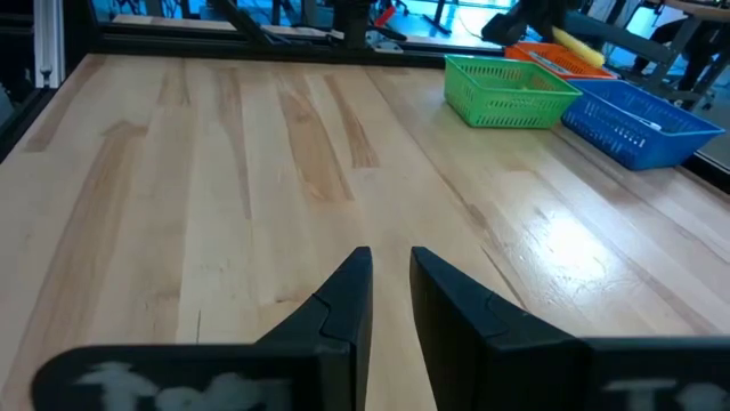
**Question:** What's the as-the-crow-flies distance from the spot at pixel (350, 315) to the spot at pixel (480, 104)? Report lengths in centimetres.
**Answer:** 42.5

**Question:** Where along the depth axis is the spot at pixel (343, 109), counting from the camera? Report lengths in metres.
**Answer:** 0.455

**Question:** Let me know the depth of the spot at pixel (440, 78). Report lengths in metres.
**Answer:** 0.595

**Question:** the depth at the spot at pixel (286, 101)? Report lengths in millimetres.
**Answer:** 451

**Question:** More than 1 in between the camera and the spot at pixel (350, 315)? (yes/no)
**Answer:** yes

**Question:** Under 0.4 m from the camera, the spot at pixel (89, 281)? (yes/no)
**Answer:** yes

